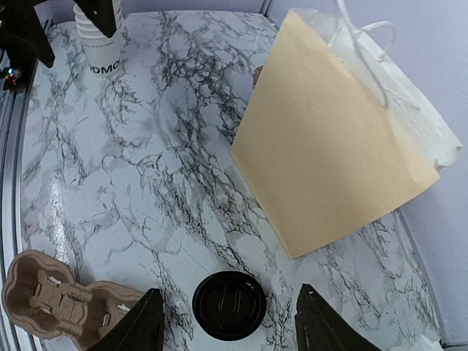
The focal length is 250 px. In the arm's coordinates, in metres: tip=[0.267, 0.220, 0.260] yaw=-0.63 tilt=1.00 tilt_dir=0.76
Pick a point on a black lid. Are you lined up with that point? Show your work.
Black lid: at (229, 301)
Where the gripper would land, going straight down: (180, 303)
Offset right in the picture ≈ 0.061 m
Offset up in the picture ≈ 0.004 m
Picture right, in the arm's axes = (cos(yaw), sin(yaw)) = (cos(-0.63), sin(-0.63)) = (0.808, -0.589)
Picture up, in the arm's axes = (-sin(yaw), cos(yaw)) = (0.589, 0.808)
Move = offset right × picture right + offset up × picture up = 0.061 × (0.808, -0.589) + 0.004 × (0.589, 0.808) = (0.052, -0.033) m
New position = tip + move = (0.267, 0.220) + (0.052, -0.033) = (0.319, 0.187) m
Distance to move = √(0.052² + (-0.033)²) = 0.062 m
Lined up (within 0.02 m)? 0.062 ≥ 0.02, so no
